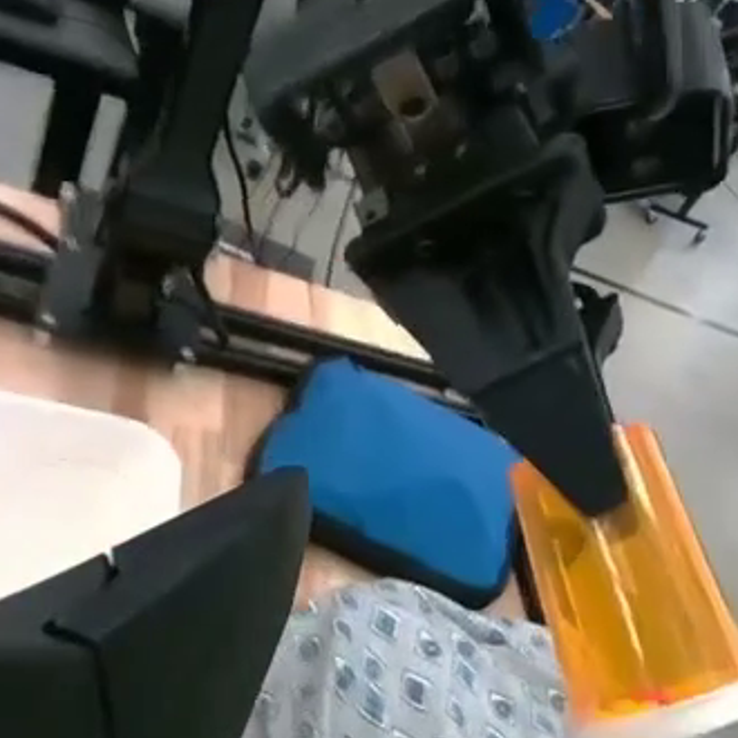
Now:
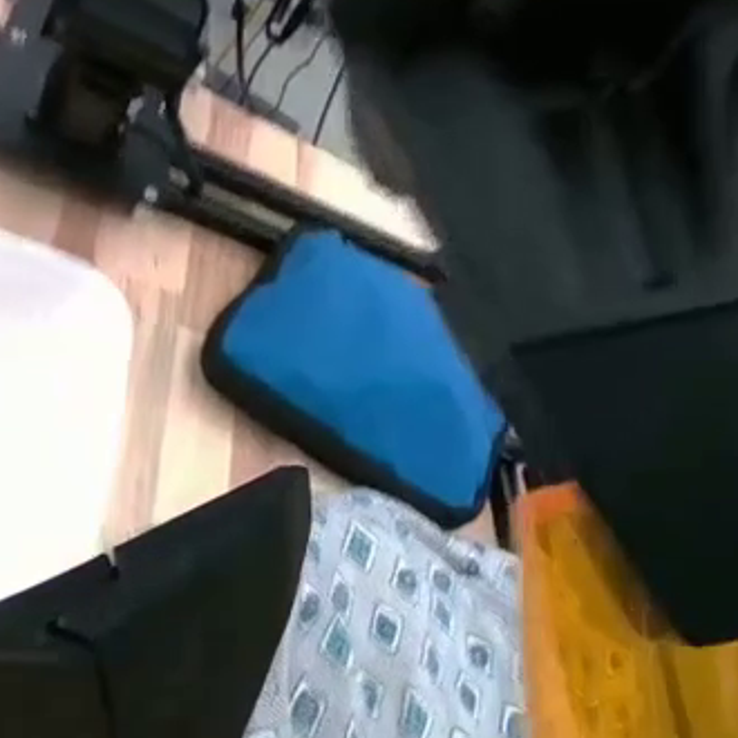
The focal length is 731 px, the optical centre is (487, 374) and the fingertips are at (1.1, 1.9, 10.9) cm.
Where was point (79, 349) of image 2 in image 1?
[139, 487]
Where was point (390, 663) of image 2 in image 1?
[421, 719]
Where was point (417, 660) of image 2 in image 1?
[444, 716]
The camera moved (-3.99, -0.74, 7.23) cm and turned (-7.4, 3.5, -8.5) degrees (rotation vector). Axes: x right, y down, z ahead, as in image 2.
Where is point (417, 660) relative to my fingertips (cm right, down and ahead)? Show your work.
Same point in image 1: (444, 716)
Lens distortion: small
Corrected for the turn = (444, 716) rotated by (7.4, -3.5, 8.5) degrees = (361, 596)
Shift in y = 596 - 660 = -64 px
Pixels from centre = 596 - 374 = 222 px
Depth = (focal length × move down - pixels from centre × move ahead) / shift = (731 × (-0.74) - 222 × 7.23) / (-64) = (-540.94 - 1605.06) / (-64) = -2146 / (-64) = 33.5 cm
Right of the camera = (x - centre x) × depth / focal length = (417 - 487) × 33.5 / 731 = -3.2 cm
Down from the camera = (y - centre y) × depth / focal length = (660 - 374) × 33.5 / 731 = 13.1 cm
From the fingertips = (right, down, depth) - fingertips = (-3.2, 13.1, 33.5) - (1.1, 1.9, 10.9) = (-4.3, 11.2, 22.6) cm
Between the fingers? no
